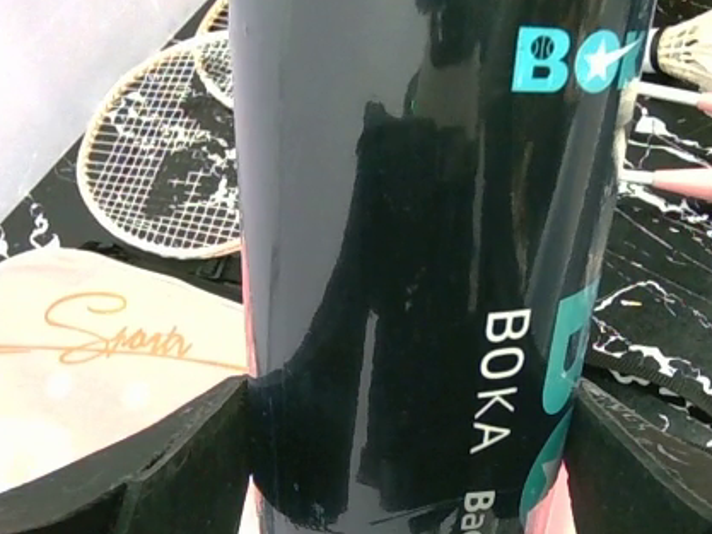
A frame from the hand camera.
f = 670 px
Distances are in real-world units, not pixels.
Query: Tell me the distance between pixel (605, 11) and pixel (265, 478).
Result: 3.9 inches
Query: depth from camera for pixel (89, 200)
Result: 22.2 inches
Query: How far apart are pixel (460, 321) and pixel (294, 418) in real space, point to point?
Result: 1.4 inches
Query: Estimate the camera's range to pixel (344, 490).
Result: 4.5 inches
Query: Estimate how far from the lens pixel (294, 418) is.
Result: 4.5 inches
